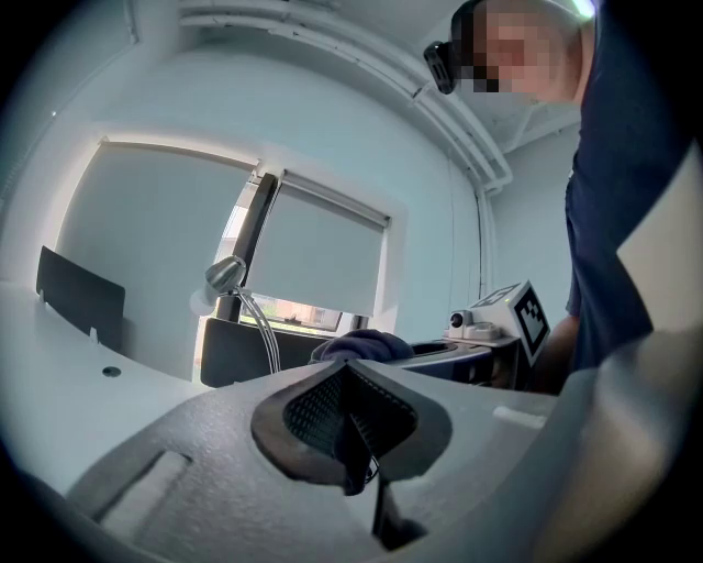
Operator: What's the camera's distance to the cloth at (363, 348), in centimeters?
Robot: approximately 12.8 centimeters
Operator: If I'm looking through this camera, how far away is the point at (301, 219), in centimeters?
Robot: approximately 81.9 centimeters
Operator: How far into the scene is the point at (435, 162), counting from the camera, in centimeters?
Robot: approximately 118.0 centimeters
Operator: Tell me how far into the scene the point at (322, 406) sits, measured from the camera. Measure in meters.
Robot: approximately 0.073 meters
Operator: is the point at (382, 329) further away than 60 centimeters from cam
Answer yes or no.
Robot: yes
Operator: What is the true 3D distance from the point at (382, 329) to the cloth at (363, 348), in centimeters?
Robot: approximately 78.1 centimeters
